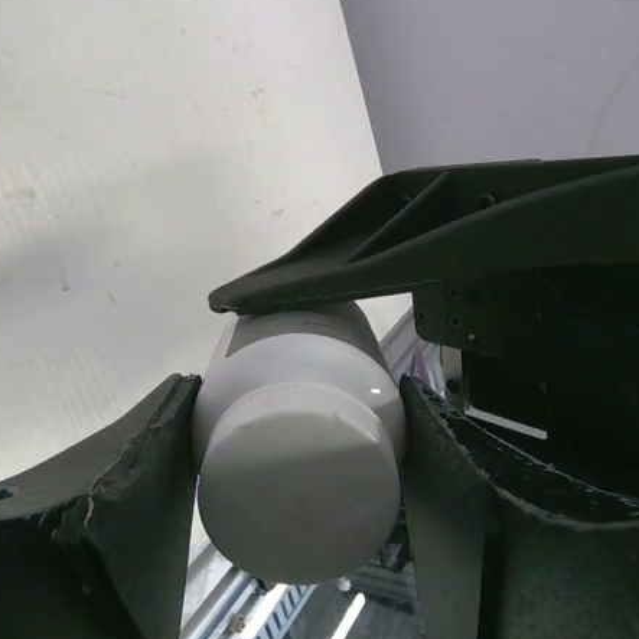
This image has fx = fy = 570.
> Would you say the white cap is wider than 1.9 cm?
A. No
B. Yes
B
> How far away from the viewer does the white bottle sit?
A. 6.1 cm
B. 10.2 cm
B
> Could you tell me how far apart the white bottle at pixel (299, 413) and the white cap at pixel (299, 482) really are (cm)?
1.4 cm
